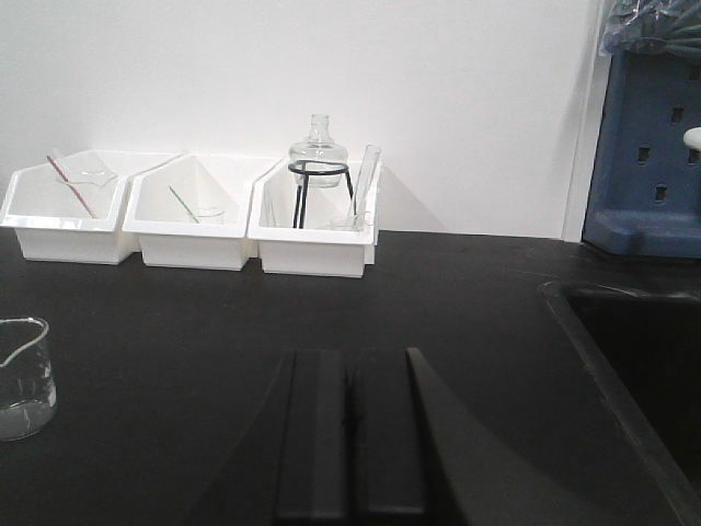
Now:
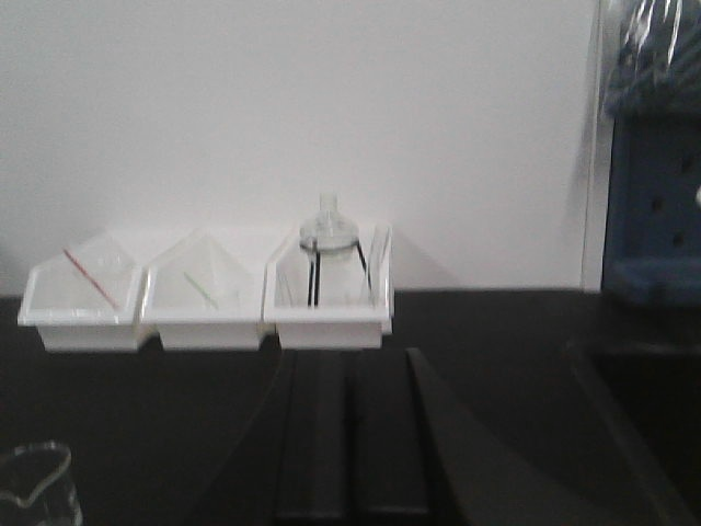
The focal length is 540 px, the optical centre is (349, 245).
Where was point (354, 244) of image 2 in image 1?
[343, 171]
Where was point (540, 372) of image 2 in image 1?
[516, 303]
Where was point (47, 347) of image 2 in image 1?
[26, 255]
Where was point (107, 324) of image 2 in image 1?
[88, 232]
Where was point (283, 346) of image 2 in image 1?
[265, 270]
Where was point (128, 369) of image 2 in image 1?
[108, 276]
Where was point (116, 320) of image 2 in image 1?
[97, 230]
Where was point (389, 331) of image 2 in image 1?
[371, 261]
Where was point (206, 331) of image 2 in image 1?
[188, 246]
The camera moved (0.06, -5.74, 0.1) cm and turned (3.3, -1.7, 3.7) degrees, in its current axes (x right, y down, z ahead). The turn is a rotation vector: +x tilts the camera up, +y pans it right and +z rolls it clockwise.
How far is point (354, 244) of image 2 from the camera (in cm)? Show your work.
Same point in image 1: (343, 171)
Lens distortion: small
Corrected for the turn = (343, 171) rotated by (-3.3, 1.7, -3.7) degrees = (355, 202)
Disparity in y = 202 - 244 = -42 px
Pixels from centre = 202 - 245 = -43 px
Depth = (focal length * move down - pixels from centre * move ahead) / disparity = (540 * (-5.74) - (-43) * 0.1) / (-42) = (-3099.6 - (-4.3)) / (-42) = -3095.3 / (-42) = 73.7 cm
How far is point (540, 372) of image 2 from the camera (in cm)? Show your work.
Same point in image 1: (516, 303)
Lens distortion: small
Corrected for the turn = (516, 303) rotated by (-3.3, 1.7, -3.7) degrees = (540, 324)
Disparity in y = 324 - 372 = -48 px
Pixels from centre = 324 - 245 = 79 px
Depth = (focal length * move down - pixels from centre * move ahead) / disparity = (540 * (-5.74) - 79 * 0.1) / (-48) = (-3099.6 - 7.9) / (-48) = -3107.5 / (-48) = 64.7 cm
